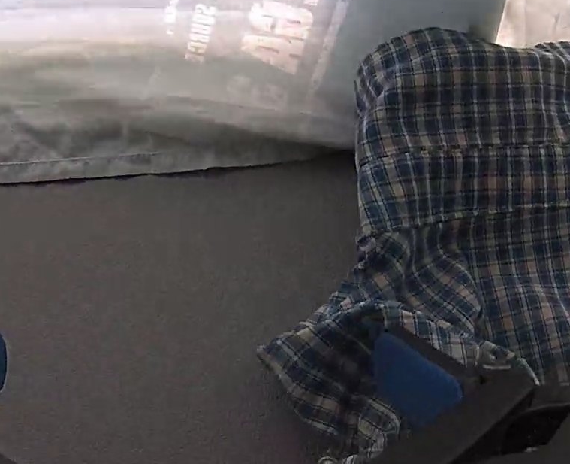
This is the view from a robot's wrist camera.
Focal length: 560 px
Need depth of the point at (345,134) from the camera. Roughly is fine. Reply in plain English.
About 0.27 metres from the camera.
Distance of the point at (345,134) relative to the point at (192,167)? Roughly is fine. Reply in plain English.
The distance is about 0.08 metres.
depth from camera for the point at (37,144)
Roughly is fine. Reply in plain English.
The point at (37,144) sits about 0.27 metres away.
From where this photo was taken, how far away is the point at (192,167)? Roughly is fine. Reply in plain English.
It's about 0.27 metres away.
